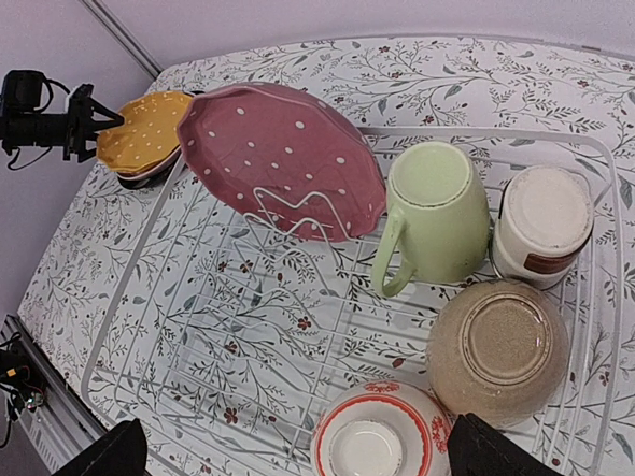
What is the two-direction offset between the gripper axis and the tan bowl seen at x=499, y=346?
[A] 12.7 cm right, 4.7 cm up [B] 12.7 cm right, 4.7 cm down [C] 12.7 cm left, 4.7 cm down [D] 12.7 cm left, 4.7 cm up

B

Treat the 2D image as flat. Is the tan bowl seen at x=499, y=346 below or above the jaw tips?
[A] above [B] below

A

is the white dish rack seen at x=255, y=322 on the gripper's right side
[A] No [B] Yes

A

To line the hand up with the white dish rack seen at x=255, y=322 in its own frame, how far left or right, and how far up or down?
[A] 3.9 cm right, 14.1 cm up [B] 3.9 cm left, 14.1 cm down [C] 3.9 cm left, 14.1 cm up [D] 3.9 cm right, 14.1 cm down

B

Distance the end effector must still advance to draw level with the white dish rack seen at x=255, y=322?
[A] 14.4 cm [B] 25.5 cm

B

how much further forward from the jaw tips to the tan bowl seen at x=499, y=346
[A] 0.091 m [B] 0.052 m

A

